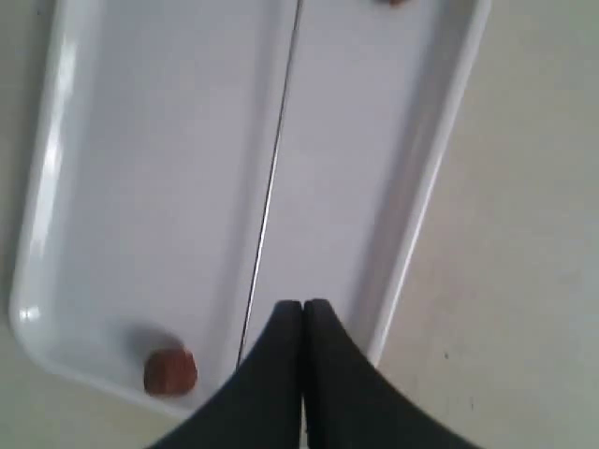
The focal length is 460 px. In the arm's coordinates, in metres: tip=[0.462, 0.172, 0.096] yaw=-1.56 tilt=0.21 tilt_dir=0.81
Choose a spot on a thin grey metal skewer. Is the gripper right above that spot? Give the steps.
Thin grey metal skewer: pixel (253, 290)
Spot straight below the gripper: (330, 230)
Error right in the picture ≈ -0.037 m
Error up in the picture ≈ -0.033 m
Picture right, in the arm's axes = (cos(yaw), sin(yaw)) = (cos(-1.56), sin(-1.56)) = (0.011, -1.000)
Picture up, in the arm's axes = (-sin(yaw), cos(yaw)) = (1.000, 0.011)
Move = error right × picture right + error up × picture up = -0.037 × (0.011, -1.000) + (-0.033) × (1.000, 0.011) = (-0.033, 0.037) m
New position = tip + move = (0.462, 0.172) + (-0.033, 0.037) = (0.429, 0.209) m
Distance to move = √((-0.033)² + 0.037²) = 0.050 m
Lined up (within 0.02 m)? 0.050 ≥ 0.02, so no
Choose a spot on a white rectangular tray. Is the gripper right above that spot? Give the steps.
White rectangular tray: pixel (159, 116)
Spot straight below the gripper: (330, 230)
Error right in the picture ≈ -0.085 m
Error up in the picture ≈ 0.052 m
Picture right, in the arm's axes = (cos(yaw), sin(yaw)) = (cos(-1.56), sin(-1.56)) = (0.011, -1.000)
Picture up, in the arm's axes = (-sin(yaw), cos(yaw)) = (1.000, 0.011)
Move = error right × picture right + error up × picture up = -0.085 × (0.011, -1.000) + 0.052 × (1.000, 0.011) = (0.051, 0.086) m
New position = tip + move = (0.462, 0.172) + (0.051, 0.086) = (0.513, 0.258) m
Distance to move = √(0.051² + 0.086²) = 0.100 m
Lined up (within 0.02 m)? 0.100 ≥ 0.02, so no
